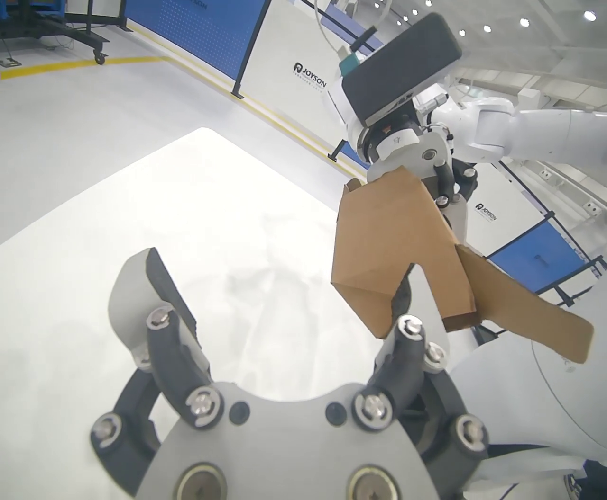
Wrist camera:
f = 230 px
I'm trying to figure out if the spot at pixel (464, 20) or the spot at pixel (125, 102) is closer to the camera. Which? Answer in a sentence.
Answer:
That would be the spot at pixel (125, 102).
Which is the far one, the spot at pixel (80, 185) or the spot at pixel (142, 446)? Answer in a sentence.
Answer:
The spot at pixel (80, 185) is further away.
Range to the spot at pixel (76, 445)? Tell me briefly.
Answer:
Around 6.7 in.
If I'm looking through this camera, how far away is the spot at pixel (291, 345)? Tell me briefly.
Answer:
13.8 in or so.
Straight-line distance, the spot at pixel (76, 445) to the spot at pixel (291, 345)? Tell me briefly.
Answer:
Close to 10.2 in.
